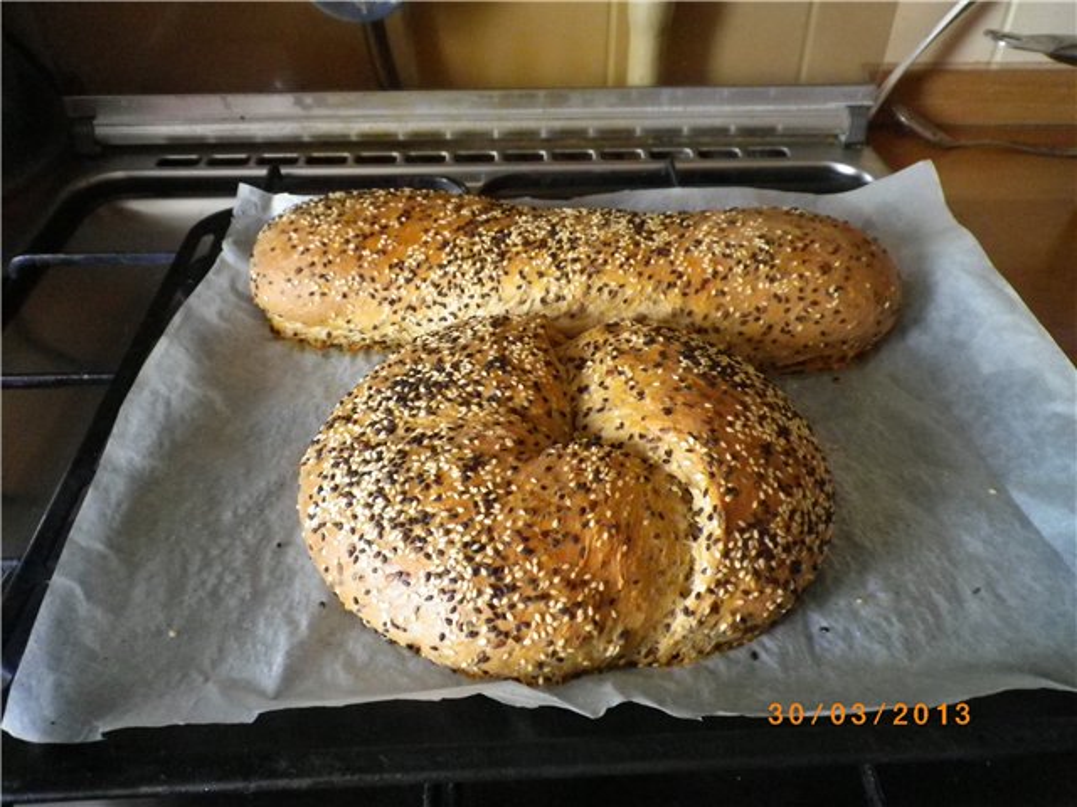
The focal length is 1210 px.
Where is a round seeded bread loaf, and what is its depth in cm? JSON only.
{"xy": [562, 500], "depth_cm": 49.0}
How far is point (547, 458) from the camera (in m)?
0.506
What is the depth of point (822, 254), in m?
0.607
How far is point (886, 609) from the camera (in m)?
0.511
